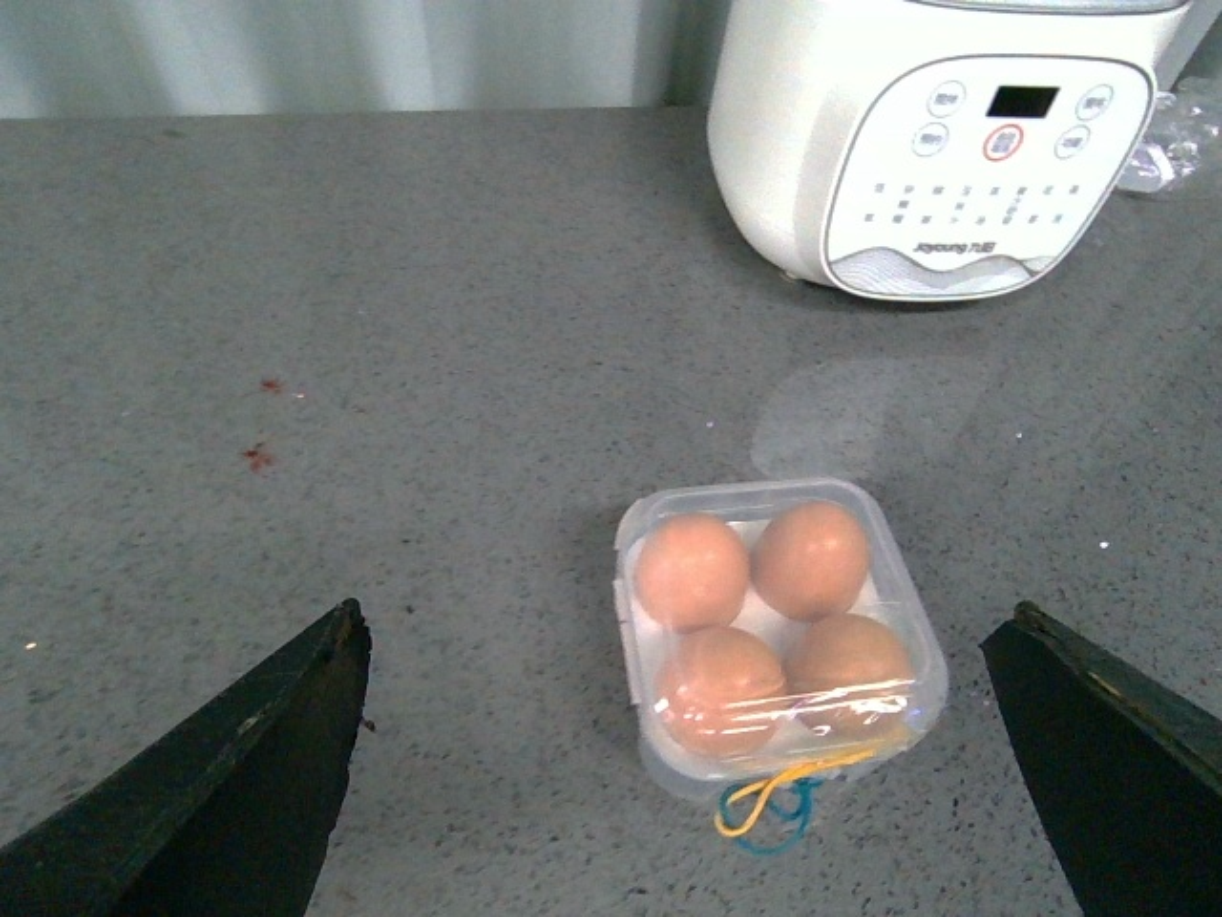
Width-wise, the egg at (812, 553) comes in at 3.9 cm.
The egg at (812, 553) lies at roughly 26.9 cm from the camera.
